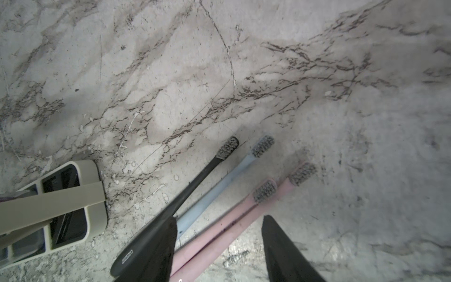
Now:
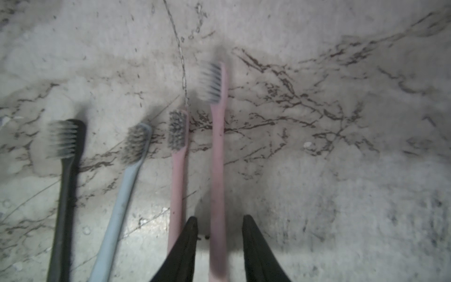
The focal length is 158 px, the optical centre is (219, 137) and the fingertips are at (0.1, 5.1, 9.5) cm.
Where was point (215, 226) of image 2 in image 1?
[262, 167]
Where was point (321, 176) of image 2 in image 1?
[346, 115]
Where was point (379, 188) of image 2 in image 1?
[406, 117]
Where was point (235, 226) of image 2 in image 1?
[278, 165]
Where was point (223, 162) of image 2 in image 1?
[263, 117]
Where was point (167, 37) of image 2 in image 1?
[220, 48]
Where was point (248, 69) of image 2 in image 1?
[273, 52]
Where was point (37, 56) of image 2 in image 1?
[152, 76]
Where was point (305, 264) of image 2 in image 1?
[348, 194]
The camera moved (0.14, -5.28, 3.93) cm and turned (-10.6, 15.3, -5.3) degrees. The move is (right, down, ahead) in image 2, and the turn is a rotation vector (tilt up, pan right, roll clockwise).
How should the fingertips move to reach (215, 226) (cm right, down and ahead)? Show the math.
Match in image 1: (262, 167)
Lens distortion: small
With the camera's turn undone = (262, 167) rotated by (10.6, -15.3, 5.3) degrees = (217, 139)
Shift in y = 139 - 226 = -87 px
Pixels from centre = 139 - 137 = 2 px
Depth = (focal length * move down - pixels from centre * move ahead) / shift = (158 * (-5.28) - 2 * 3.93) / (-87) = (-834.24 - 7.86) / (-87) = -842.1 / (-87) = 9.7 cm
Right of the camera ≈ -0.3 cm
Down from the camera ≈ 5.1 cm
From the fingertips = (right, down, depth) - fingertips = (-0.3, 5.1, 9.7) - (0.1, 5.1, 9.5) = (-0.4, 0.0, 0.2) cm
Between the fingers? yes
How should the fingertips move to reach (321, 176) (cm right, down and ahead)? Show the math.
Match in image 1: (346, 115)
Lens distortion: small
With the camera's turn undone = (346, 115) rotated by (10.6, -15.3, 5.3) degrees = (293, 99)
Shift in y = 99 - 176 = -77 px
Pixels from centre = 99 - 137 = -38 px
Depth = (focal length * move down - pixels from centre * move ahead) / shift = (158 * (-5.28) - (-38) * 3.93) / (-77) = (-834.24 - (-149.34)) / (-77) = -684.9 / (-77) = 8.9 cm
Right of the camera = (x - centre x) * depth / focal length = (321 - 219) * 8.9 / 158 = 5.7 cm
Down from the camera = (y - centre y) * depth / focal length = (176 - 137) * 8.9 / 158 = 2.2 cm
From the fingertips = (right, down, depth) - fingertips = (5.7, 2.2, 8.9) - (0.1, 5.1, 9.5) = (5.6, -2.9, -0.6) cm
Between the fingers? no
